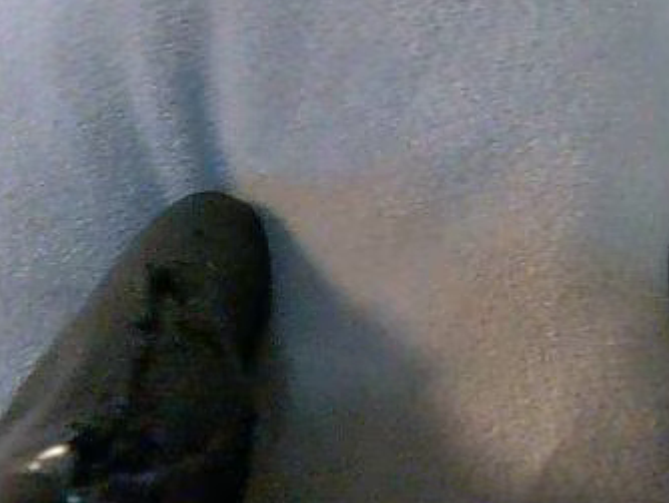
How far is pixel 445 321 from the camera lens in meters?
0.084

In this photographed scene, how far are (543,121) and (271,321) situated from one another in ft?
0.123

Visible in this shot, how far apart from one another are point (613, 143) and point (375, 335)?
33mm

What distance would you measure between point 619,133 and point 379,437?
0.041m

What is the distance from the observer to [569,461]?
77 millimetres

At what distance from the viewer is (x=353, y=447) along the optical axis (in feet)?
0.271

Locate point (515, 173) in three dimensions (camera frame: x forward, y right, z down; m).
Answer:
(0.086, 0.020, -0.008)

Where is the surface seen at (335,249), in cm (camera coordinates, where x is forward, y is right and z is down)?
(9.0, 0.0, 0.0)

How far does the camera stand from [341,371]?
0.087 m

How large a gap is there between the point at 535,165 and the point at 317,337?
3.0cm

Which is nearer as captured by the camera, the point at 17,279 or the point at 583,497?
the point at 583,497

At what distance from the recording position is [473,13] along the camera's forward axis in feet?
0.295

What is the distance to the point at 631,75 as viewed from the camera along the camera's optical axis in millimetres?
88

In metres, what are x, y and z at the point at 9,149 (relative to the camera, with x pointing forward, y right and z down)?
(0.102, -0.040, -0.013)

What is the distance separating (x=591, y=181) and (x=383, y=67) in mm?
26

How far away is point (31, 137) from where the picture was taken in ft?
0.333

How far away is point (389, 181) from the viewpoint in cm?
8.9

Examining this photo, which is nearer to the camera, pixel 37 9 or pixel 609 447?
pixel 609 447

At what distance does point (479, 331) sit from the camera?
0.271 ft
